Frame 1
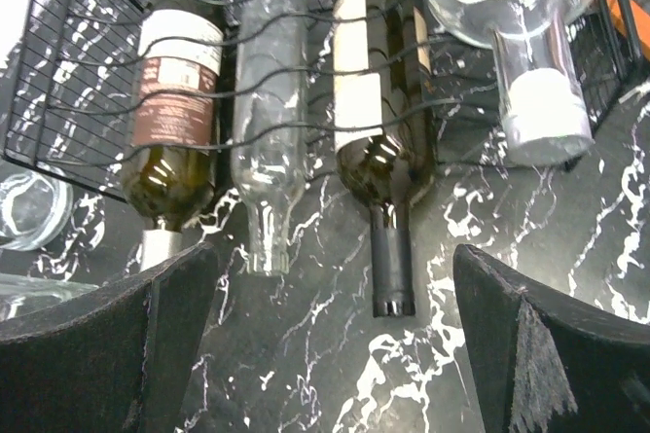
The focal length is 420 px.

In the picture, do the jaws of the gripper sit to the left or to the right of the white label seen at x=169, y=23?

right

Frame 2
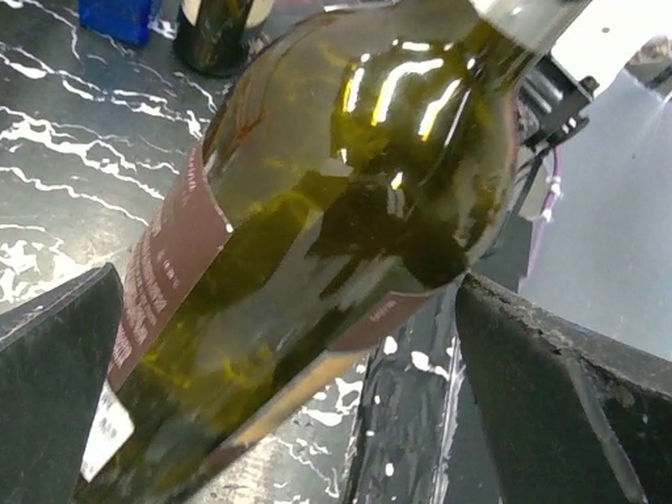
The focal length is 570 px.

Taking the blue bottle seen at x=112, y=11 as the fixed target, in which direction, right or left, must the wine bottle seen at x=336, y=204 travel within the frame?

left

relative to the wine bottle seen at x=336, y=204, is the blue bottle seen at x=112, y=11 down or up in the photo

up

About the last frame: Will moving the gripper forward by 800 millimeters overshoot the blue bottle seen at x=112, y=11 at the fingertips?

Yes

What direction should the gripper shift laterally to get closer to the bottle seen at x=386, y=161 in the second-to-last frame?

right

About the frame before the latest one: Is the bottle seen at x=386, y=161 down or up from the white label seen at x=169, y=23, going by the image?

down

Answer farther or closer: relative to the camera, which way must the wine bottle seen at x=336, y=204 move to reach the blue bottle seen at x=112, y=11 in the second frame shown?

farther

